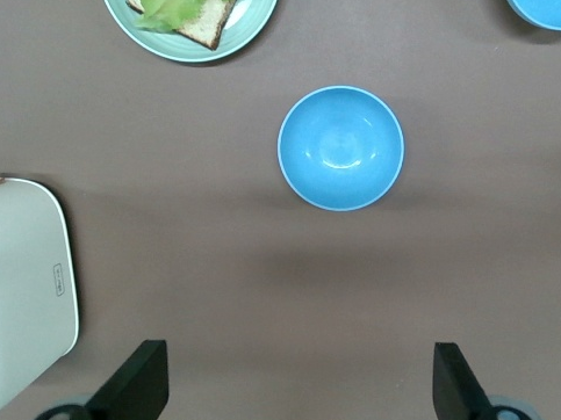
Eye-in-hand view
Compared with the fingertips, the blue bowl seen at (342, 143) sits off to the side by 1 inch to the right.
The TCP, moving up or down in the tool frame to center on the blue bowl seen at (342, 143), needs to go 3 inches up.
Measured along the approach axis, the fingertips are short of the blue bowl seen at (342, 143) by 15 inches.
